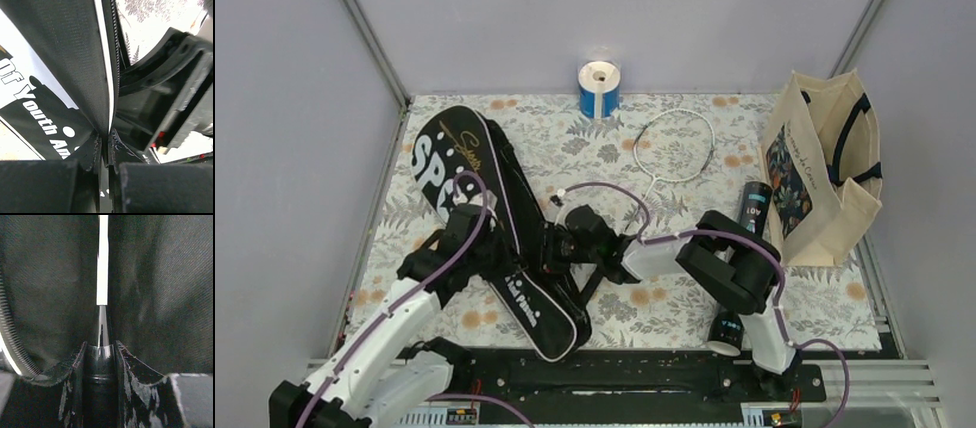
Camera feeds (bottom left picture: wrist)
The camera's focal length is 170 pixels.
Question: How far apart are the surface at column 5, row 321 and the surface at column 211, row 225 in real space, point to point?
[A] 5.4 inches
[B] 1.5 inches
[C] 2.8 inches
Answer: [A]

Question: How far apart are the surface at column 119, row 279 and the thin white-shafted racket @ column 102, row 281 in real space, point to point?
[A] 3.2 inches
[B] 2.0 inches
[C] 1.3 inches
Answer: [B]

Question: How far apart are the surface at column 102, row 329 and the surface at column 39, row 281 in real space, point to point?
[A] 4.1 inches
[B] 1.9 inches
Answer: [B]

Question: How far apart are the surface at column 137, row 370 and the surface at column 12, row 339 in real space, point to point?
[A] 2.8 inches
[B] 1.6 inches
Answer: [A]

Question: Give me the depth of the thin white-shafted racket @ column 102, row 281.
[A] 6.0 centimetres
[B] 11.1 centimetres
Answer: [B]

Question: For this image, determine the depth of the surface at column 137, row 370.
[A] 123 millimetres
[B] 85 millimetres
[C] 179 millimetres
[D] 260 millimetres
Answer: [B]

